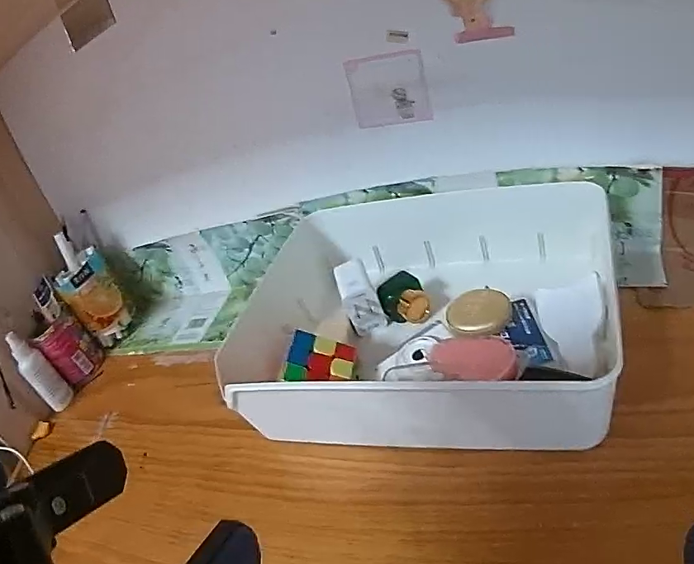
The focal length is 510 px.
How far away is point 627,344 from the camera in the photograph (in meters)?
0.373

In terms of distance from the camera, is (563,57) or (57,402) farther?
(57,402)

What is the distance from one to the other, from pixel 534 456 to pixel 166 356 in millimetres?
469

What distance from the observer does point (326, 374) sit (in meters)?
0.394

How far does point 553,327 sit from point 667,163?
0.615ft

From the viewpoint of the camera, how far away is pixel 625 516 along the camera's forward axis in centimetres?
26.5

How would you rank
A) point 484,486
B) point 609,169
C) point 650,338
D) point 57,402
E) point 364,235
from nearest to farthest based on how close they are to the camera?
point 484,486 → point 650,338 → point 609,169 → point 364,235 → point 57,402

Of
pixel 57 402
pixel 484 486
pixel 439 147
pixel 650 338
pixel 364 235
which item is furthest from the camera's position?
pixel 57 402

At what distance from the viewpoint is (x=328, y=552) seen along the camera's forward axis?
0.331m

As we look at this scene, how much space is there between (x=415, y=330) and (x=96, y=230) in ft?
1.674

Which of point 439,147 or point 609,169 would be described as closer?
point 609,169

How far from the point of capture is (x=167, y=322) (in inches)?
26.99

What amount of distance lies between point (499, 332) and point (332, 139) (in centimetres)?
25.3

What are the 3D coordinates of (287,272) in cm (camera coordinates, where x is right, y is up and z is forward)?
(-6.1, 1.1, 51.6)

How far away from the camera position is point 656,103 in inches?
14.15

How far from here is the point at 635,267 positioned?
0.434 meters

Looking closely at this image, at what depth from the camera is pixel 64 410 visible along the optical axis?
635 mm

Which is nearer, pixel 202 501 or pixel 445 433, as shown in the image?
pixel 445 433

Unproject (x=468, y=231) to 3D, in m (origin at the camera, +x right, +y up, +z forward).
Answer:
(0.120, 0.052, 0.502)

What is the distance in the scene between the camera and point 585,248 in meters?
0.461

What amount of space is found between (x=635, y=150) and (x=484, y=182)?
0.476 ft

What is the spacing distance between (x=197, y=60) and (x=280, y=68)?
0.096 m

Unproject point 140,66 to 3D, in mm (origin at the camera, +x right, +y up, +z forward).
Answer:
(-240, 243, 501)
